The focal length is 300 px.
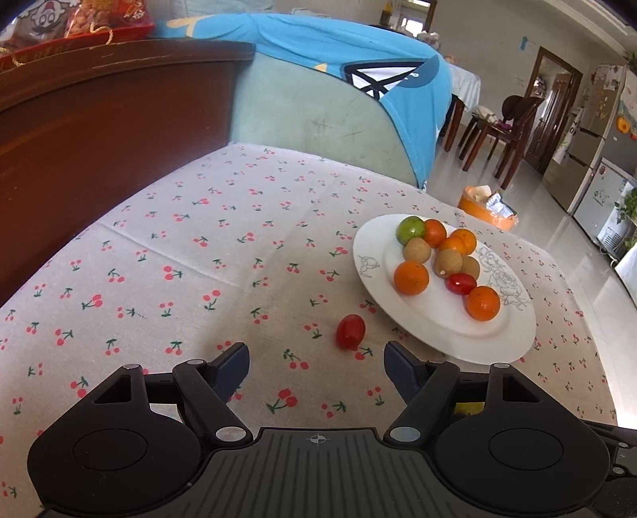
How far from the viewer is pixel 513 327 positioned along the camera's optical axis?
0.234 m

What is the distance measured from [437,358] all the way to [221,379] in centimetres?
16.6

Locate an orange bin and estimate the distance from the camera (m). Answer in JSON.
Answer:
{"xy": [485, 213], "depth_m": 0.733}

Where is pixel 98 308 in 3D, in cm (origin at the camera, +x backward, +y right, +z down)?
(-17.1, -15.9, 2.3)

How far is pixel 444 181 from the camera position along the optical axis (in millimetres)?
1686

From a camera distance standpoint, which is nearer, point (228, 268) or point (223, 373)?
point (223, 373)

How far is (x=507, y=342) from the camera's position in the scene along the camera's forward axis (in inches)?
8.41

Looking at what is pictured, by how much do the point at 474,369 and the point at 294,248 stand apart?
0.606ft

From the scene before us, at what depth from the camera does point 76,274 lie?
0.182 m

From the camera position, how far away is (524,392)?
2.79 inches

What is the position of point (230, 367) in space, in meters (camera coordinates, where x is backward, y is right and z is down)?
(-0.111, -0.035, 0.036)

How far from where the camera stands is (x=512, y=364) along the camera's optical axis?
21.6cm

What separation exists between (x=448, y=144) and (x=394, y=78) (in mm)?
2331

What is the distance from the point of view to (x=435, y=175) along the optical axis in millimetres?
1726

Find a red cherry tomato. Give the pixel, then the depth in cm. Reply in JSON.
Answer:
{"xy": [462, 284], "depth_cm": 25.4}

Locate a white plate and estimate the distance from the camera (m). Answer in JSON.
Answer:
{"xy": [438, 319], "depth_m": 0.230}

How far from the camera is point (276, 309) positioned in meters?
0.212

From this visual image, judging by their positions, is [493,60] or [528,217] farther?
[493,60]

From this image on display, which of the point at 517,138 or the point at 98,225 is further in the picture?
the point at 517,138

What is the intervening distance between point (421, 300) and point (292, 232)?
0.444 ft
